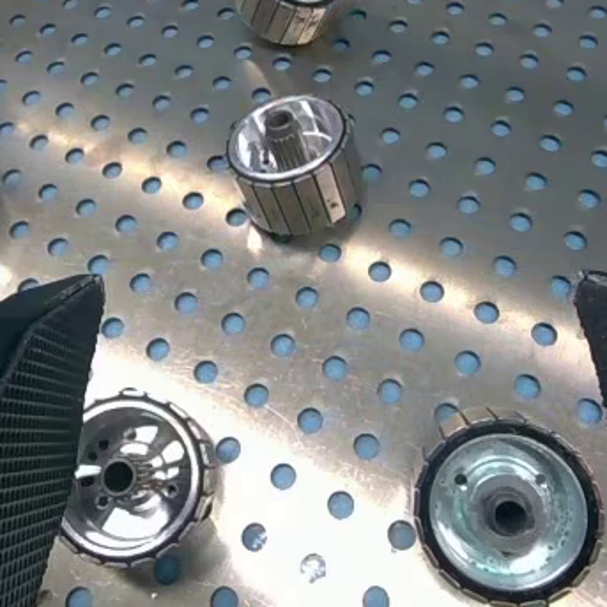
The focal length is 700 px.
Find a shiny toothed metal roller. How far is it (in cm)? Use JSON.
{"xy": [294, 160], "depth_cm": 20.8}
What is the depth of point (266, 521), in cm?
17.7
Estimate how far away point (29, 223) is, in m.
0.23
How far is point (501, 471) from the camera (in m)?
0.15
